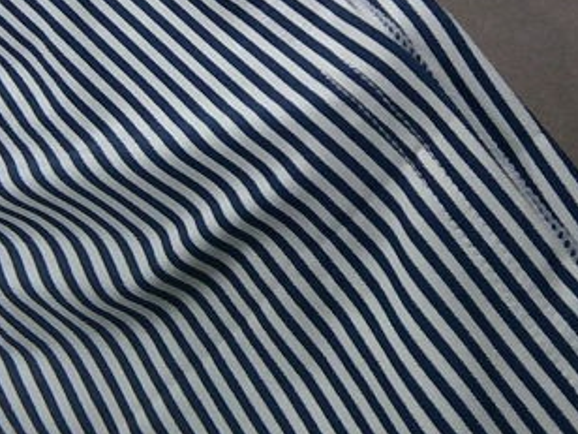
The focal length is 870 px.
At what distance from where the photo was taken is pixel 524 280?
0.767ft

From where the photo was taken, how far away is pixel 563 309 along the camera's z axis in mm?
230

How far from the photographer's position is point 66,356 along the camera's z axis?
0.292 metres

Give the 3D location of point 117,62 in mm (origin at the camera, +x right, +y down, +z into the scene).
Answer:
(-57, -52, 290)

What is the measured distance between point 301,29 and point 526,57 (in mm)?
67

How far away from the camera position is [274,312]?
0.869 ft

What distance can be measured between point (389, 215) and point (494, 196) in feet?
0.102

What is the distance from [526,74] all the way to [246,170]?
0.284 feet

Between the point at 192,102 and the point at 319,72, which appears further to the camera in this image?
the point at 192,102

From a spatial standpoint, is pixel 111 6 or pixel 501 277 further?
pixel 111 6

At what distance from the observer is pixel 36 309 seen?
29.3 centimetres

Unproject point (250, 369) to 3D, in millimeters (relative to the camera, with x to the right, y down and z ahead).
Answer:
(-12, 46, 267)

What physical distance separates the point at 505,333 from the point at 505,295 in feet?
0.033

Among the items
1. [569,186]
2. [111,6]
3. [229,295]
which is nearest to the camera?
[569,186]

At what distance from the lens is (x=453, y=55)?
244mm

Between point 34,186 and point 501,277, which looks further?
point 34,186

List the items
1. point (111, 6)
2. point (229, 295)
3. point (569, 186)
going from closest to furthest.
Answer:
point (569, 186)
point (229, 295)
point (111, 6)

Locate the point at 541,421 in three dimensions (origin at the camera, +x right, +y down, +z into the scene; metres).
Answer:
(0.067, 0.054, 0.231)

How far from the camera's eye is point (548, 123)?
237mm

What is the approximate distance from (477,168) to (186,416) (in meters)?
0.117

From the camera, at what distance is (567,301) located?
0.229 metres

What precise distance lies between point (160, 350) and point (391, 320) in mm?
77

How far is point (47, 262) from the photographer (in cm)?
29.2
